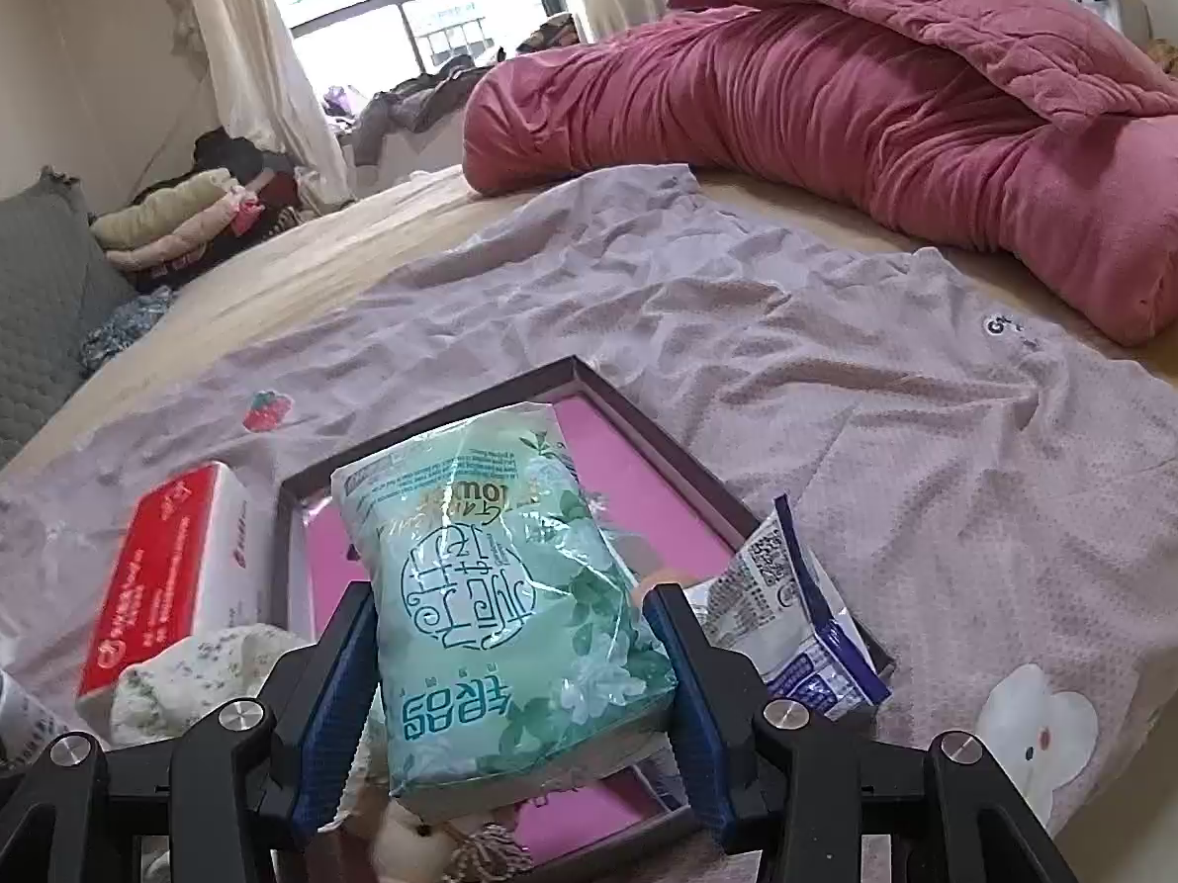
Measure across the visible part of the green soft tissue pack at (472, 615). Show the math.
True size ≈ 4.7 cm
Edges: (378, 645), (626, 568)
Apparent size = √((626 − 378)² + (645 − 568)²) = 260 px
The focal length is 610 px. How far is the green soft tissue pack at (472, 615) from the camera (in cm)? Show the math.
Distance = focal length × true size / apparent size = 610 × 4.7 / 260 = 11.0 cm
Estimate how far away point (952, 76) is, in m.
0.38
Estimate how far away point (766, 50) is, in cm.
59.1
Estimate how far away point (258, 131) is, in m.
2.35
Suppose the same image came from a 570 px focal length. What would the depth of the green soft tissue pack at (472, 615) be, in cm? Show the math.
Distance = focal length × true size / apparent size = 570 × 4.7 / 260 = 10.3 cm
